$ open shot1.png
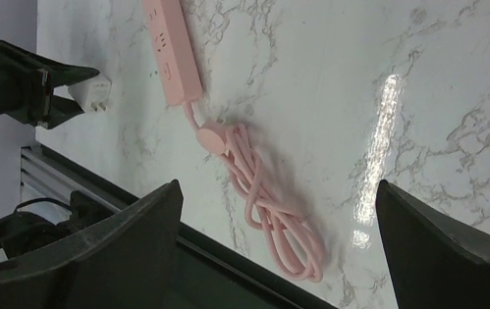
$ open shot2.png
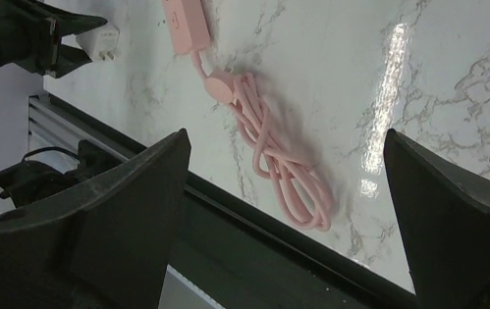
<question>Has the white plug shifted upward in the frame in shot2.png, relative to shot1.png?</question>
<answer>yes</answer>
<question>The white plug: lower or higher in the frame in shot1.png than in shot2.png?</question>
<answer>lower</answer>
